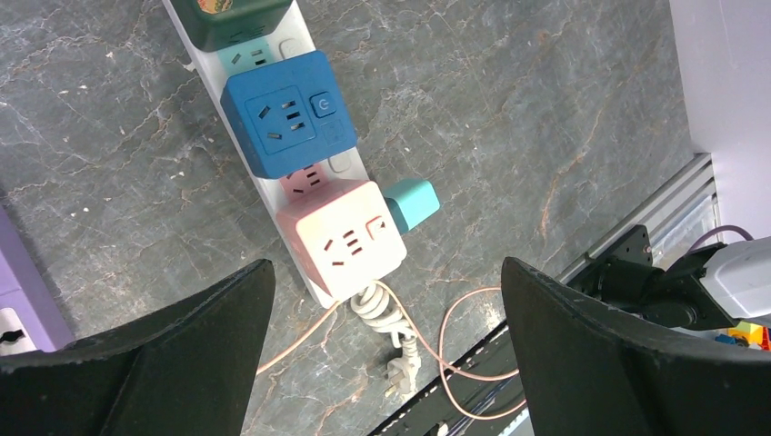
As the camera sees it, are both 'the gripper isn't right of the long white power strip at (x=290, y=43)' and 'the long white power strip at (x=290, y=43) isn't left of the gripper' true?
no
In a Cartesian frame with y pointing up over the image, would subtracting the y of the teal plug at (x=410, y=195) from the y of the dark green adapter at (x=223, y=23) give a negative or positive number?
positive
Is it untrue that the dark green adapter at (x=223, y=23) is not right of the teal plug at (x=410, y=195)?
no
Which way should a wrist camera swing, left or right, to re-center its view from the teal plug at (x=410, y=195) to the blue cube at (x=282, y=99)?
left
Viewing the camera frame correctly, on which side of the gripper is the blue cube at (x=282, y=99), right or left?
left
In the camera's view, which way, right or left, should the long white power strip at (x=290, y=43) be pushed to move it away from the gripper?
left
